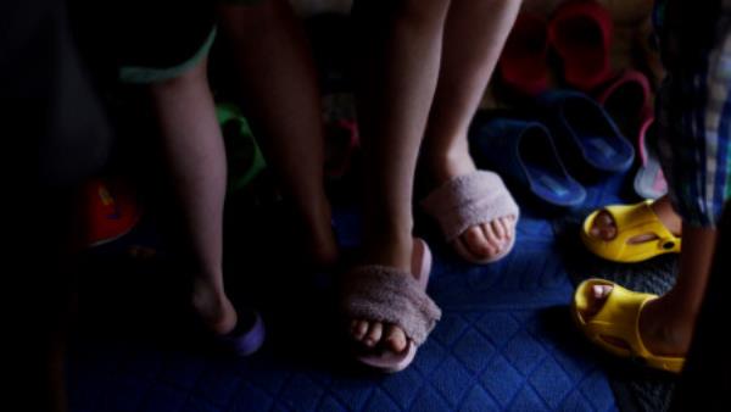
How wide is the yellow plastic sandal at (619, 324), so I know how far to open the claw, in cm? -> Somewhere near 8.7 cm.
I'd like the distance from the camera to the yellow plastic sandal at (619, 324). Answer in cm. -> Depth: 102.5 cm.
